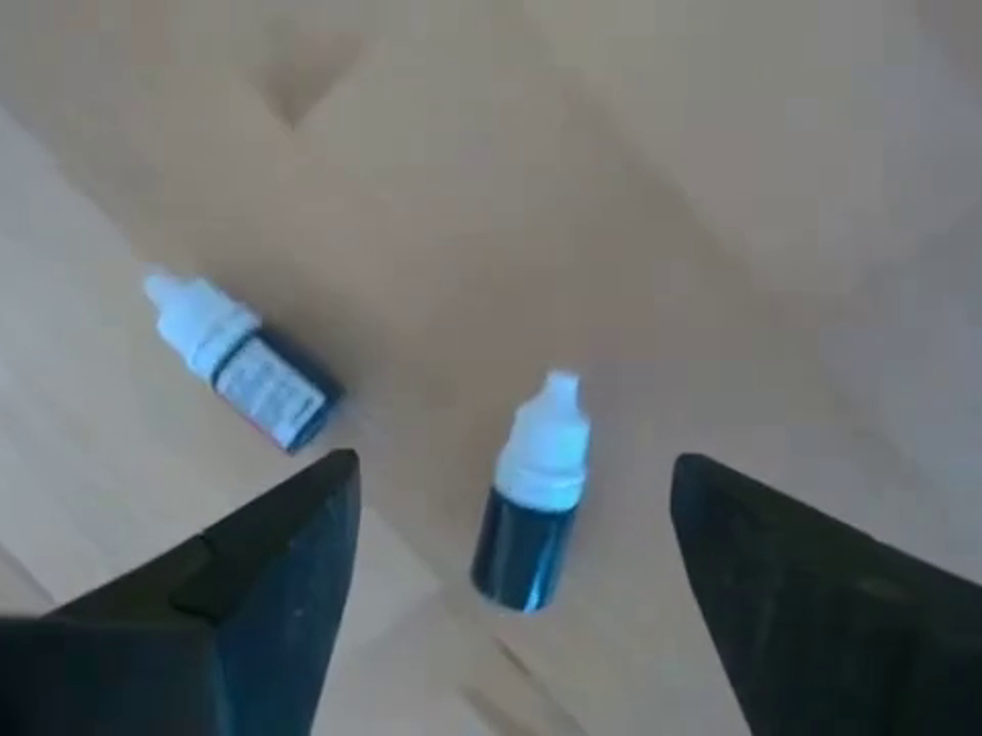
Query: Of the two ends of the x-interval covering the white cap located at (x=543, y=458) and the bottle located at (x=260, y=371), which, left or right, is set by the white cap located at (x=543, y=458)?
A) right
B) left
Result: A
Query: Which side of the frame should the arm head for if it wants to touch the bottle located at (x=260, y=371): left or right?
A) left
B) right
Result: A
